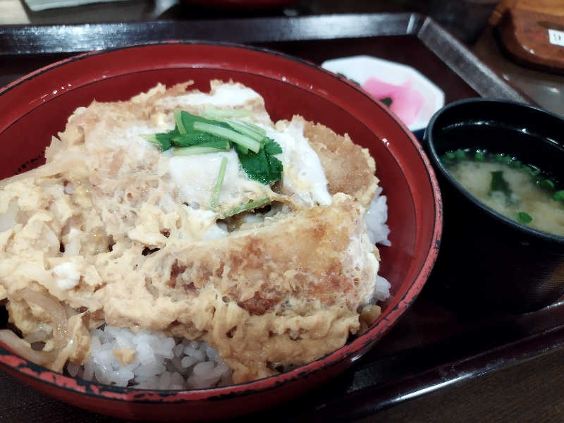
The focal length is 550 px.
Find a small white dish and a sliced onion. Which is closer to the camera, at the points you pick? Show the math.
Small white dish: pixel (393, 87), depth: about 36.4 cm
Sliced onion: pixel (51, 313), depth: about 19.8 cm
Compare the depths: 19.8 < 36.4
Answer: sliced onion
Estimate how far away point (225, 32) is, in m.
0.371
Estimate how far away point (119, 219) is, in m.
0.216
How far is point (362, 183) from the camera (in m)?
0.255
